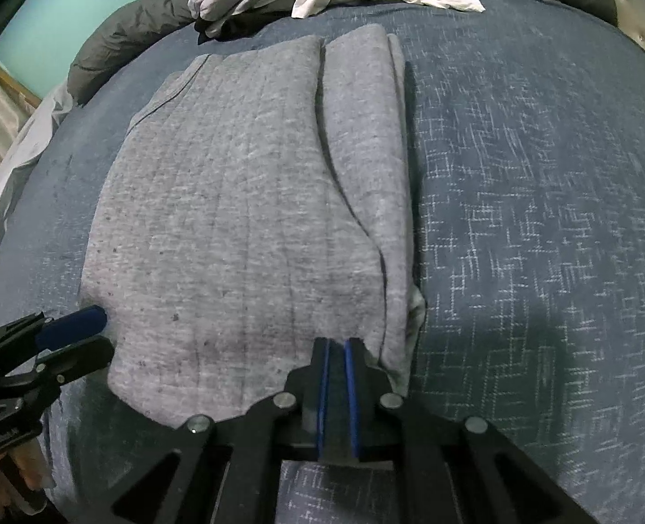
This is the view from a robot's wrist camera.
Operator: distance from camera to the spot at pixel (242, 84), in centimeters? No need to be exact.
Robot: about 18 cm
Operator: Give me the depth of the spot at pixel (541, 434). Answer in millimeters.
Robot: about 74 mm
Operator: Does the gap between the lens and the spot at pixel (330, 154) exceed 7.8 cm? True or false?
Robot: true
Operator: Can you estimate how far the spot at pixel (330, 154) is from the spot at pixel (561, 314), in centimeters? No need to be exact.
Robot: about 14 cm
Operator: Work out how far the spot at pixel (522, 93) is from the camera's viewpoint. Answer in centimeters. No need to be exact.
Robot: about 15 cm
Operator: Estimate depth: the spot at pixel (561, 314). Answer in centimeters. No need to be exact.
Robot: about 9 cm
